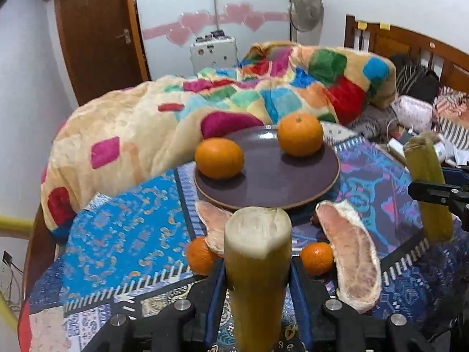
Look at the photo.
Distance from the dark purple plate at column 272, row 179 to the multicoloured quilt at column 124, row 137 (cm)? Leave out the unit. 42.7
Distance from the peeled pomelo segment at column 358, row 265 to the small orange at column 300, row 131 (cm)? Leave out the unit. 18.4
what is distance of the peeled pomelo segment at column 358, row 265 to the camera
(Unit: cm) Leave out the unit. 16.5
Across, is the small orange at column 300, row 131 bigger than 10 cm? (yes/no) no
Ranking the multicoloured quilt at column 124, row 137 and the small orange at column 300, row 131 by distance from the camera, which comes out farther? multicoloured quilt
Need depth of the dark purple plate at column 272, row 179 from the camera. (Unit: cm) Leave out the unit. 28.3
